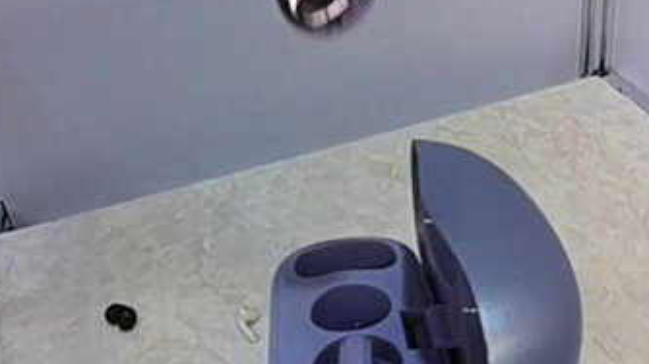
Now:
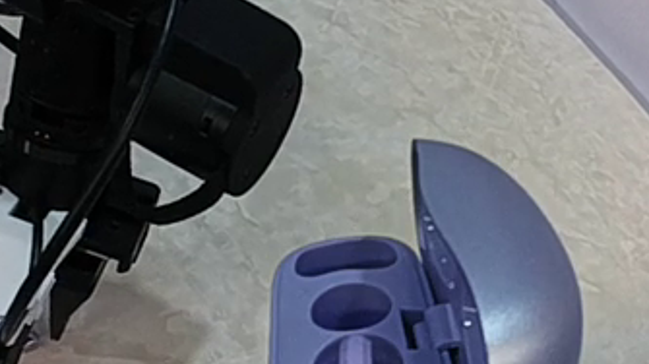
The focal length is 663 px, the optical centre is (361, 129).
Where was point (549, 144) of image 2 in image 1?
[644, 266]
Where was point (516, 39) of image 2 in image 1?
[594, 147]
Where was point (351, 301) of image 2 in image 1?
moved
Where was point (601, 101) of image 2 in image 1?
out of view
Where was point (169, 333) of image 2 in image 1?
out of view
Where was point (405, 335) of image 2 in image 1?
on the gripper
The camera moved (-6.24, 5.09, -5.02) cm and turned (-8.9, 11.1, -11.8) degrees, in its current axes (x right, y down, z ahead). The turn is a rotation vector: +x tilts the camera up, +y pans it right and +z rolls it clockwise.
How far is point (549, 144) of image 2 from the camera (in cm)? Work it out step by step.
Match in image 1: (644, 266)
Lens distortion: too large to triangulate
Depth ≈ 58.6 cm
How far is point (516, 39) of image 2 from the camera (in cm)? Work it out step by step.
Match in image 1: (594, 147)
Lens distortion: too large to triangulate
Depth ≈ 71.7 cm
